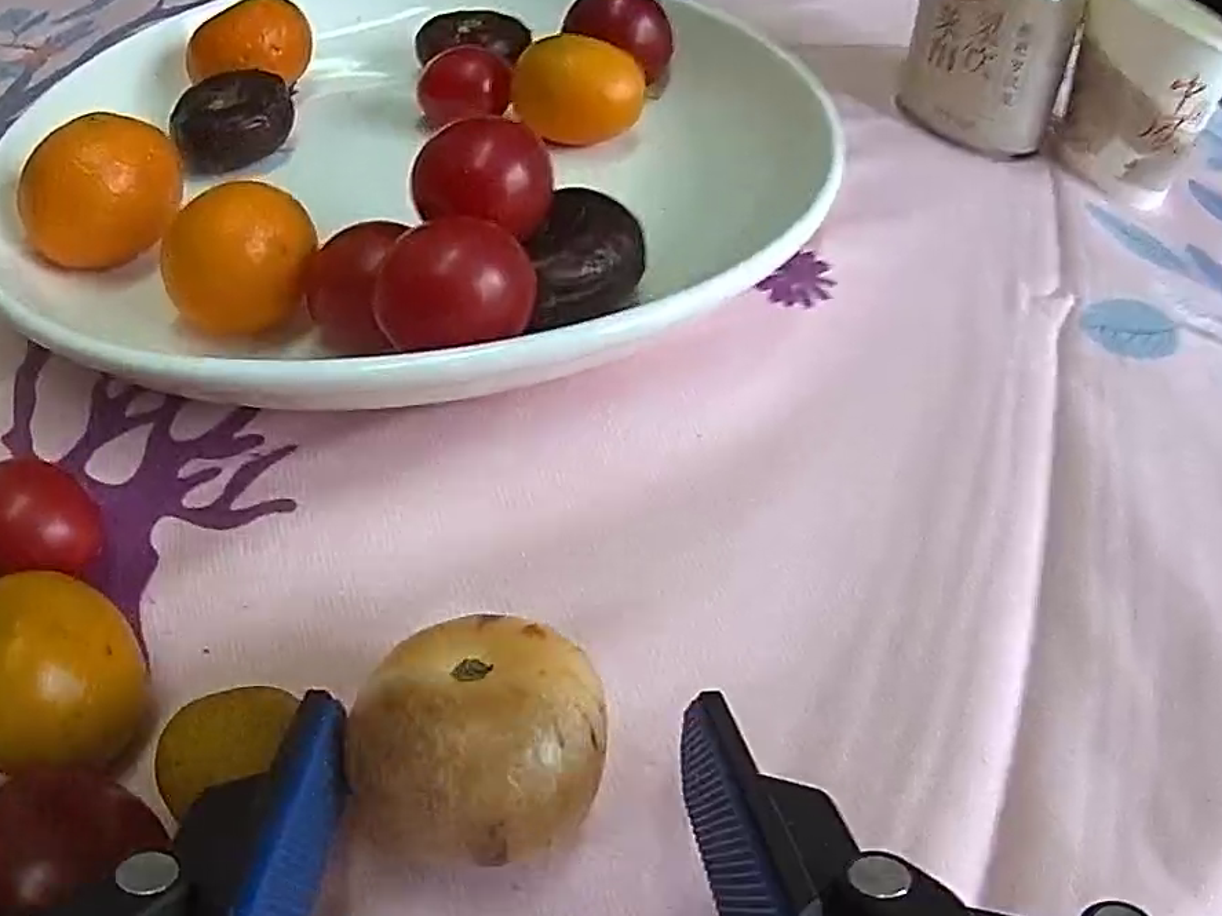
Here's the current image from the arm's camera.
The horizontal direction the pale tan fruit located at (480,740) must move in the image to reach the can located at (989,37) is right.
Sliding the pale tan fruit located at (480,740) over to the can located at (989,37) would move it in the image in this vertical direction: up.
Since the paper cup located at (1148,86) won't move, the pale tan fruit located at (480,740) must go to the right in the image to meet it.
the depth move for the pale tan fruit located at (480,740) to reach the can located at (989,37), relative to the camera, is farther
the depth move for the pale tan fruit located at (480,740) to reach the paper cup located at (1148,86), relative to the camera, is farther
